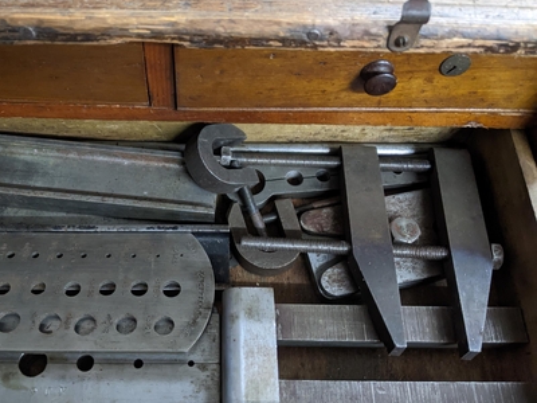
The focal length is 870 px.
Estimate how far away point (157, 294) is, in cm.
49.7
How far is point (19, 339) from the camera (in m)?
0.482
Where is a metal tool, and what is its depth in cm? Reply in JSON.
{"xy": [463, 245], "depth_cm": 52.4}
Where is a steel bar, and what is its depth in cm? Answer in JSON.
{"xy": [365, 333], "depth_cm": 51.1}
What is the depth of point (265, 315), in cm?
49.7
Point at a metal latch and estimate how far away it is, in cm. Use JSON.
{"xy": [410, 23], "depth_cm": 43.6}
